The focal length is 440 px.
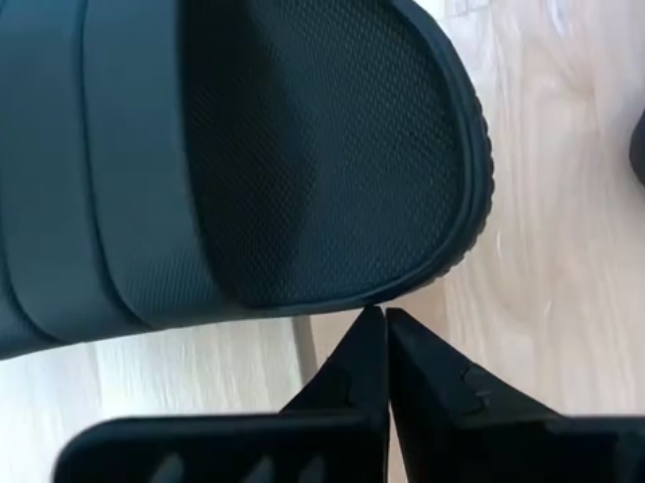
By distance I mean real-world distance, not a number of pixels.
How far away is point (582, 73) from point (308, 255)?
207 mm

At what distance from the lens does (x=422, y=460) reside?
72 mm

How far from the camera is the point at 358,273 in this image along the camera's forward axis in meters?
0.114

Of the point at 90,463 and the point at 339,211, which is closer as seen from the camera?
the point at 90,463

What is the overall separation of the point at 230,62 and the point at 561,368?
225 millimetres

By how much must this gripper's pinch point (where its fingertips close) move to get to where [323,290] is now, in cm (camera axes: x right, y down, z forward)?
(-1.6, -0.7, 1.0)

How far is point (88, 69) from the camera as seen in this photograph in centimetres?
11.8

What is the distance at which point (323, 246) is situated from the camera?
0.119 meters

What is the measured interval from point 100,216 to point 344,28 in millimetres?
84

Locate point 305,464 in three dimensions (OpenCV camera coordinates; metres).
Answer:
(-0.001, 0.018, 0.035)

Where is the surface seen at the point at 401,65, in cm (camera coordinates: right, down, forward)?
(1.9, -4.3, 10.6)

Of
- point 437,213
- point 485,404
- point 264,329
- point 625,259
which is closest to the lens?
point 485,404

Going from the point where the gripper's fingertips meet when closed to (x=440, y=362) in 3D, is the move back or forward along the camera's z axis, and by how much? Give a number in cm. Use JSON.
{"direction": "back", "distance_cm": 3.6}

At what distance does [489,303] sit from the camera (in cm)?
24.7

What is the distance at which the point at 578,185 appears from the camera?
0.230 meters

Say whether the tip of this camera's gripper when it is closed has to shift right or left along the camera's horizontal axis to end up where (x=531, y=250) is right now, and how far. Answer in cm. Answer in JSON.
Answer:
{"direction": "right", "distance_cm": 10.2}

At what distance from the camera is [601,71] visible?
0.227m

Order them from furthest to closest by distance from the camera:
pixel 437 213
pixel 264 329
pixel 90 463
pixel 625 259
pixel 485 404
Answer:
pixel 264 329, pixel 625 259, pixel 437 213, pixel 485 404, pixel 90 463

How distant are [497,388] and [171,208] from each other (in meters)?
0.092

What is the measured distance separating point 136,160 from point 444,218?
8.2 cm

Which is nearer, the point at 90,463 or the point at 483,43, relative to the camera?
the point at 90,463

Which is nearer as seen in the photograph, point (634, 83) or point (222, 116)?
point (222, 116)

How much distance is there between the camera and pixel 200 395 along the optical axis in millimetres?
328

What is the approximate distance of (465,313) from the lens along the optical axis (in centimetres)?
25.3

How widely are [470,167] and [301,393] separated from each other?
0.221 ft

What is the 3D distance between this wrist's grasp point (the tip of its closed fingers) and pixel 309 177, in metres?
0.044

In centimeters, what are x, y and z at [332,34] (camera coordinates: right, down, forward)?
(0.3, -5.3, 11.2)
